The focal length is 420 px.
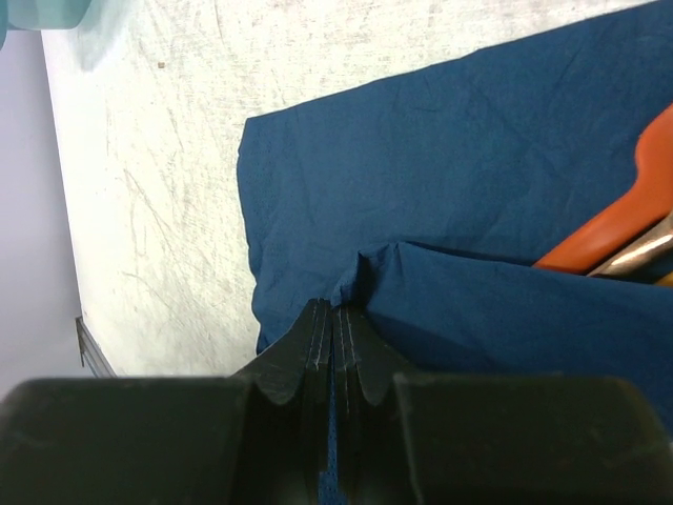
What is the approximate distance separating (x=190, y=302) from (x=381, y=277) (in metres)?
0.19

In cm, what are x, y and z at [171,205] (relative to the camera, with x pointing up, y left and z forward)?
(3.0, 10.9, 27.7)

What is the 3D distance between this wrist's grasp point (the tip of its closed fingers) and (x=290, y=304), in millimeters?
33

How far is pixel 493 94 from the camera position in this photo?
9.9 centimetres

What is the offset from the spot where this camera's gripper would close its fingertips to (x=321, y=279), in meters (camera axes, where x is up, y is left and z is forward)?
(0.008, 0.002, 0.010)

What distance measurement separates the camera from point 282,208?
0.567 feet

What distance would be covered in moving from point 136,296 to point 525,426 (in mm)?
401

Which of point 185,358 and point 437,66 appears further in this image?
point 185,358

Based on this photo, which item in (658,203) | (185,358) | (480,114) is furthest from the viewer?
(185,358)

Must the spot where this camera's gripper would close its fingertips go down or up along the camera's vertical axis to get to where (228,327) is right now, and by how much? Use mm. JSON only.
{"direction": "down", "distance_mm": 26}

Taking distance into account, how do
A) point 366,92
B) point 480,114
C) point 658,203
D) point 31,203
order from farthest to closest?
point 31,203
point 366,92
point 480,114
point 658,203

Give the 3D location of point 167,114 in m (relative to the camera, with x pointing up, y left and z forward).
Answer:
(0.086, 0.104, 0.258)

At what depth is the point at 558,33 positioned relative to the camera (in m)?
0.09

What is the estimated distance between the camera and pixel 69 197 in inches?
21.57

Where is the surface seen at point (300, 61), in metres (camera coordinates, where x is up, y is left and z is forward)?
(0.072, 0.013, 0.155)

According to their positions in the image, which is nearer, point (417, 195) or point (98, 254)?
point (417, 195)

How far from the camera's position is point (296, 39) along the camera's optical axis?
155mm

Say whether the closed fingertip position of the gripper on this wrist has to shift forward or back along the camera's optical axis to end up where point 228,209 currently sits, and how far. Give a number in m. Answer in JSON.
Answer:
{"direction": "forward", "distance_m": 0.068}

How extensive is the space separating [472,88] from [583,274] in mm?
52

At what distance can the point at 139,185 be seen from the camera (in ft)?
1.06

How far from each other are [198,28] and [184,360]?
0.735 feet

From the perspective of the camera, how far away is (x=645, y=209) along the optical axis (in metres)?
0.08

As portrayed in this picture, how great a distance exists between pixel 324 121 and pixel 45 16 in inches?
12.32

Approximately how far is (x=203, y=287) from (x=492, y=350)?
0.645ft

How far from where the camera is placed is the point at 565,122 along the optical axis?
89mm

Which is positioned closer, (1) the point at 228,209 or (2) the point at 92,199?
(1) the point at 228,209

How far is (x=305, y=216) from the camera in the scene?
0.16 m
